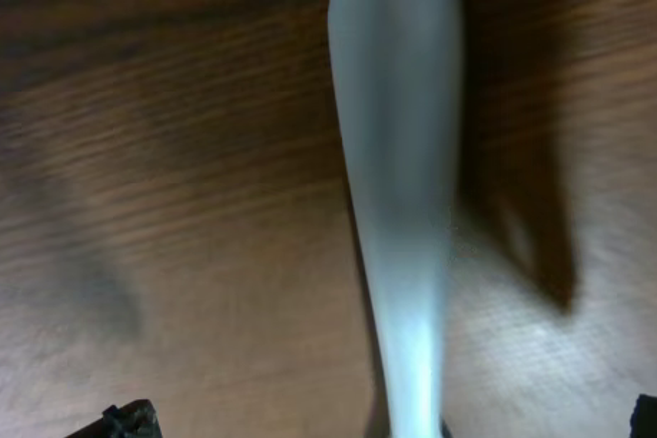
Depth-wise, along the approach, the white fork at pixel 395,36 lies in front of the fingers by 1.0 centimeters.
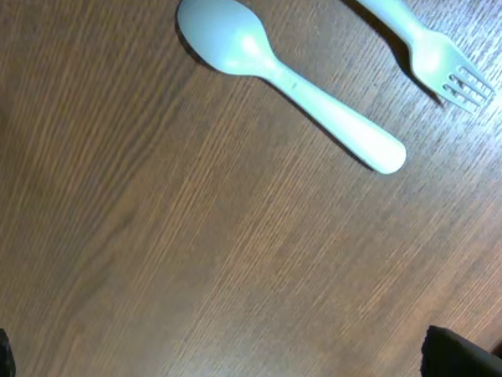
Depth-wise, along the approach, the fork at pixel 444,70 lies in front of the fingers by 16.7 centimeters.
